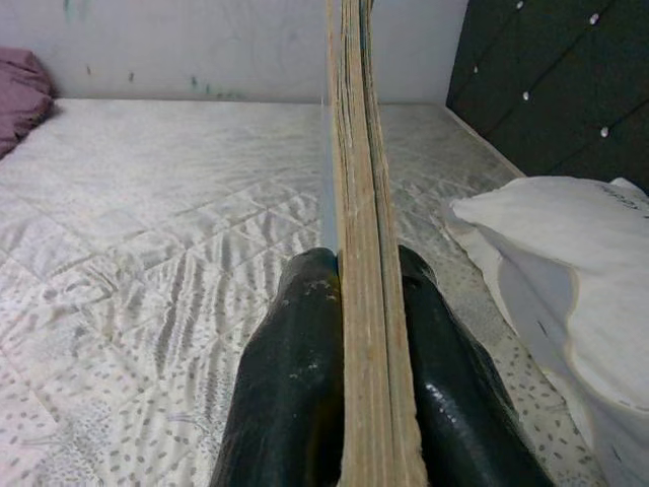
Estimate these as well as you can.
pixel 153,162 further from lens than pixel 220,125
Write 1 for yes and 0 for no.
0

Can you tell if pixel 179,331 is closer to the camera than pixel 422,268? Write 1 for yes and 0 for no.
0

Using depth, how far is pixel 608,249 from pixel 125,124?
1.113 meters.

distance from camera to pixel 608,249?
0.507 meters.

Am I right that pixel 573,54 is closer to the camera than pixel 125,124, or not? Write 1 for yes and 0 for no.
1

